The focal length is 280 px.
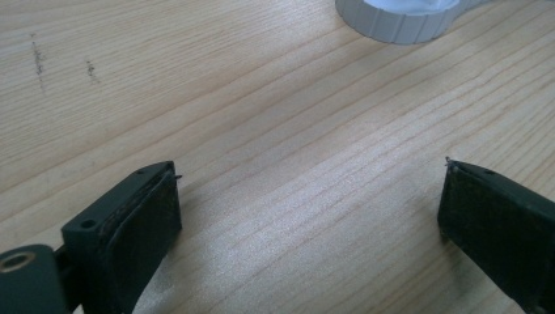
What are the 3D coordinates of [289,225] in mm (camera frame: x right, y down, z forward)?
(5, 24, 96)

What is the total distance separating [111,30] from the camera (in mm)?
139

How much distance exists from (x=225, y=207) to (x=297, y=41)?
0.281ft

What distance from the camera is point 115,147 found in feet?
0.362

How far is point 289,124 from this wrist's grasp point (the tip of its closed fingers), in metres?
0.020

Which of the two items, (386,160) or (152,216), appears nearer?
(152,216)

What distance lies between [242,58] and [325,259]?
0.306 feet

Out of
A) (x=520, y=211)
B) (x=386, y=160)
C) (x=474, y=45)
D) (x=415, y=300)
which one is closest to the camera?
(x=520, y=211)

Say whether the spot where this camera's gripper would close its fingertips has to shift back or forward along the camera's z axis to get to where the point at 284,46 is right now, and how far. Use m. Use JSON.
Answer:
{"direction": "forward", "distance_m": 0.021}

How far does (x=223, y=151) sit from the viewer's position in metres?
0.109

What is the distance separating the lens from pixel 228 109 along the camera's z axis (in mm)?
118

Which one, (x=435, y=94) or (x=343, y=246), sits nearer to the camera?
(x=343, y=246)

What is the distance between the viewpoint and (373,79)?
12.4 cm

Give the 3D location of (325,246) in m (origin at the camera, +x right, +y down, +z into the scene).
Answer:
(0.016, 0.030, 0.093)

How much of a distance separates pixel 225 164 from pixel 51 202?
0.063 meters

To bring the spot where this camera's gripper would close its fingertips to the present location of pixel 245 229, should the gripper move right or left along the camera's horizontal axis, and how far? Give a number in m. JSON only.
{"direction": "left", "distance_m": 0.021}

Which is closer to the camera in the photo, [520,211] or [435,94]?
[520,211]

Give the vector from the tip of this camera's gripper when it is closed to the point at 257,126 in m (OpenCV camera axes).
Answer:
(-0.018, -0.019, 0.002)

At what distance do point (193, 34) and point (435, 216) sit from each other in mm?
131

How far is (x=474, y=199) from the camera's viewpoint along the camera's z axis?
7.3cm

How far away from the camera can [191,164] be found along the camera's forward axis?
107 millimetres

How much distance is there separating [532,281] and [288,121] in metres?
0.085

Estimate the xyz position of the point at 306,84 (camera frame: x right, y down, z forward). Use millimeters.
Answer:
(13, -31, 123)

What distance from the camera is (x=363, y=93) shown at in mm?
121

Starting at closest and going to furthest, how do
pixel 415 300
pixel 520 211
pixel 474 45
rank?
pixel 520 211 < pixel 415 300 < pixel 474 45

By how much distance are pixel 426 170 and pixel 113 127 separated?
0.123m

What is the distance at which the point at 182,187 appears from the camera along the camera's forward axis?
0.338 feet
